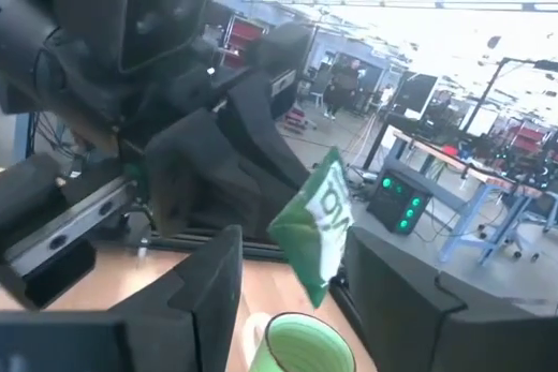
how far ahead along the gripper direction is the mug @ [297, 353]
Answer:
About 164 millimetres, forward only.
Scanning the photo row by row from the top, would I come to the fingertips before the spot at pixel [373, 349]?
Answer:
Yes.
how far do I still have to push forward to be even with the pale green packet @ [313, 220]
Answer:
I'd say 12 millimetres.
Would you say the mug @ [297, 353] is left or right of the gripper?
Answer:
Going by the photo, right.
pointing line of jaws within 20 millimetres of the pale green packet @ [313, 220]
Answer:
Yes.
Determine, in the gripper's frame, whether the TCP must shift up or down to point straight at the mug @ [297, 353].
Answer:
It's down in the gripper's frame.
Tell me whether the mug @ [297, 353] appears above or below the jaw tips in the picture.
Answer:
In the picture, the mug @ [297, 353] is below the jaw tips.
